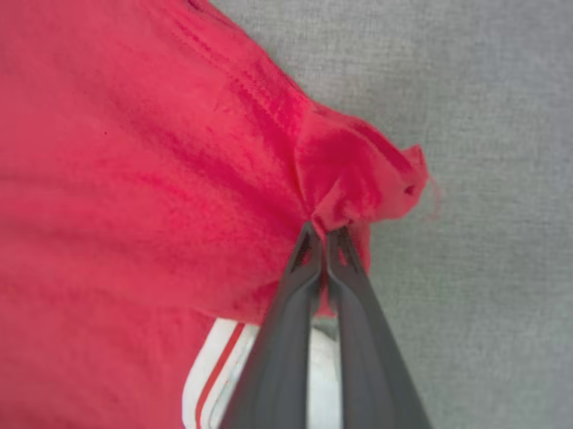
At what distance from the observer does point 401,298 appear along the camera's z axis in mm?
138

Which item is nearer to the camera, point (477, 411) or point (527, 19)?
point (527, 19)

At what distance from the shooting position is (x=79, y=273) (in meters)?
0.15

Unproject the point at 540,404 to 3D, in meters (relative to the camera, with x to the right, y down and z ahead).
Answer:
(0.140, 0.107, 0.141)

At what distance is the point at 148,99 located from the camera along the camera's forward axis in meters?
0.13

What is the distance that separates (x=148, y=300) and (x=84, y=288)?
0.112 ft

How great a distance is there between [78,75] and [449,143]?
0.553 feet

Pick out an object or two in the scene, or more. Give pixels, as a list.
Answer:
- garment (353, 179)

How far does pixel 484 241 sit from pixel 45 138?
0.21 m

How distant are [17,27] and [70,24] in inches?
1.12

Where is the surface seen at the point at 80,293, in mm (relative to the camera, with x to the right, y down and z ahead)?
(-102, 40, 156)

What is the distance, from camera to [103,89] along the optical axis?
135 millimetres

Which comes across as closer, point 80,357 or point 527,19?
point 527,19

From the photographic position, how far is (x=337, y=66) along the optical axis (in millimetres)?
123

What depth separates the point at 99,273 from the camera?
151 mm

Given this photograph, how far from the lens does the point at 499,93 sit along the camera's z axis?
116 mm

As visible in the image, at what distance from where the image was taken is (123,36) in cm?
13.1
